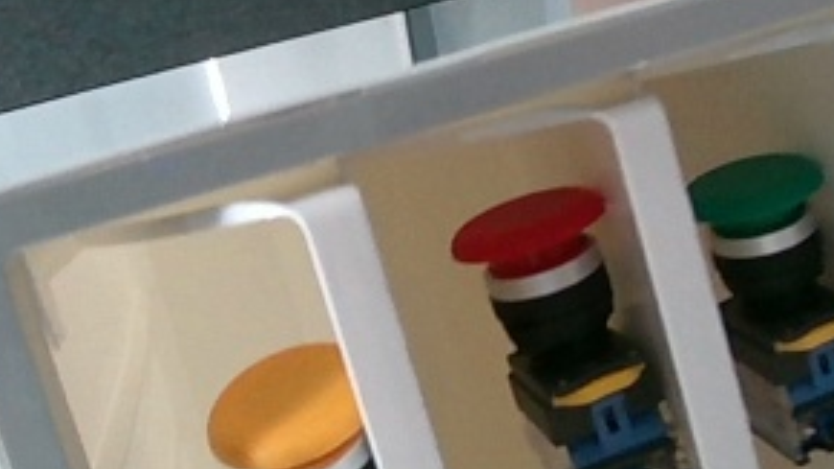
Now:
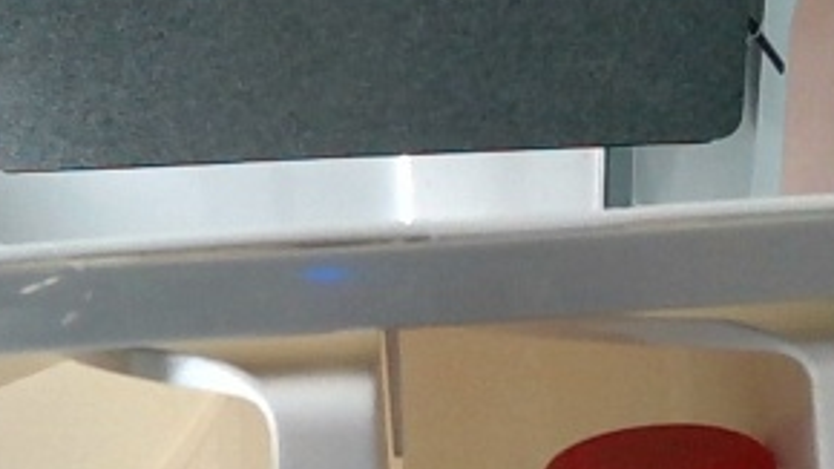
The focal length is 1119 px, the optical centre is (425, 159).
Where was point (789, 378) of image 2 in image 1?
[598, 134]
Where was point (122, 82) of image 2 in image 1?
out of view
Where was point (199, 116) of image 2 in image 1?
out of view
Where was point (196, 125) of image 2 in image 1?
out of view
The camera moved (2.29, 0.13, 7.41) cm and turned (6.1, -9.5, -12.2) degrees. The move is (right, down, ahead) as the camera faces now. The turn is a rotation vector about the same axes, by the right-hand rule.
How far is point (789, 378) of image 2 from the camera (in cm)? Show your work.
Match in image 1: (598, 134)
Lens distortion: small
Without the rotation = (598, 134) rotated by (-6.1, 9.5, 12.2) degrees = (783, 313)
Parallax in y = 313 - 378 = -65 px
Pixels from centre = 313 - 159 = 154 px
Depth = (focal length * move down - pixels from centre * move ahead) / parallax = (1119 * 0.13 - 154 * 7.41) / (-65) = (145.47 - 1141.14) / (-65) = -995.67 / (-65) = 15.3 cm
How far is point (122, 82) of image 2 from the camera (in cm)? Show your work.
Match in image 1: out of view, so can't triangulate
Estimated depth ~ 258.7 cm
